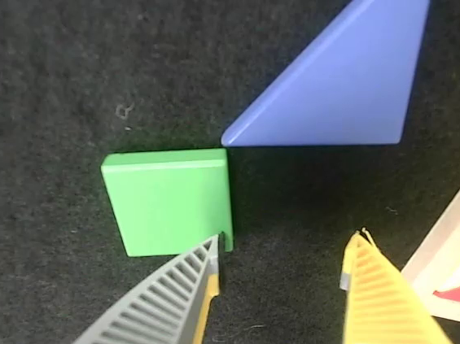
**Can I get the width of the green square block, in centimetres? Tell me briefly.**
My estimate is 4 cm.

